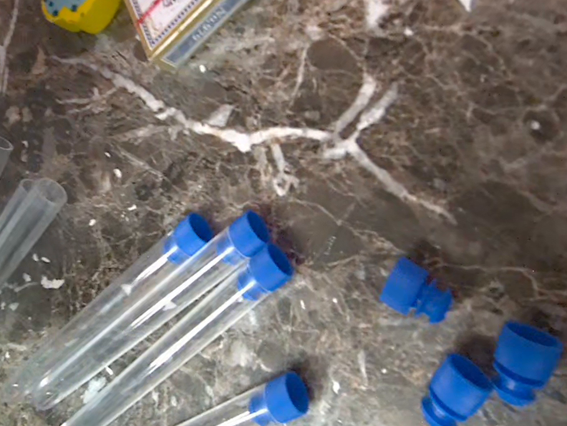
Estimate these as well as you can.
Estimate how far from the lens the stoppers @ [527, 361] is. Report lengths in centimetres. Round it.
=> The stoppers @ [527, 361] sits about 14 centimetres away.
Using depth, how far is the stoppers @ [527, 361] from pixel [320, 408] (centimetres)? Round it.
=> Straight line: 8 centimetres.
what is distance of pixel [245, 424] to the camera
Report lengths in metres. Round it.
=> About 0.20 metres from the camera.
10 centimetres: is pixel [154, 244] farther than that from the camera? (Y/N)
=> Y
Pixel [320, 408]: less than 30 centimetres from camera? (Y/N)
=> Y
